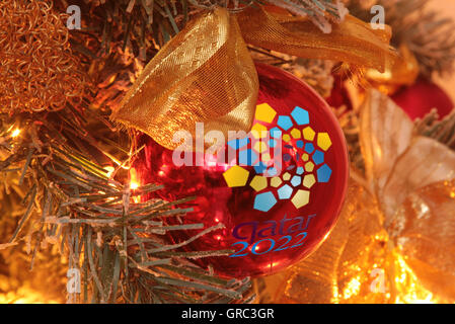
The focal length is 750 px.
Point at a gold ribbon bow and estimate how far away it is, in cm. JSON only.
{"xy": [230, 70], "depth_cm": 27.4}
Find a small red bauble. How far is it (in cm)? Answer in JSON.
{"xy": [261, 181], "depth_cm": 27.6}
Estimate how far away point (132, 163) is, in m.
0.293
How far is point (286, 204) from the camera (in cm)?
28.0
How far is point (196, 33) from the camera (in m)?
0.276
